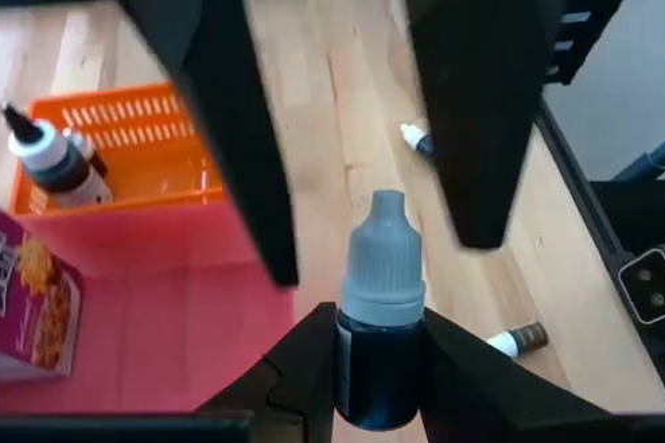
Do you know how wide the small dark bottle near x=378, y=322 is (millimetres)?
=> Roughly 17 millimetres.
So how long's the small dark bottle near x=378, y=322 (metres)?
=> About 0.048 metres.
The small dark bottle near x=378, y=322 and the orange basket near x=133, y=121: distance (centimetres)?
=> Looks like 34.7 centimetres.
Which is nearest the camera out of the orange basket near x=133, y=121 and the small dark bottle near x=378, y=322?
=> The small dark bottle is closer to the camera.
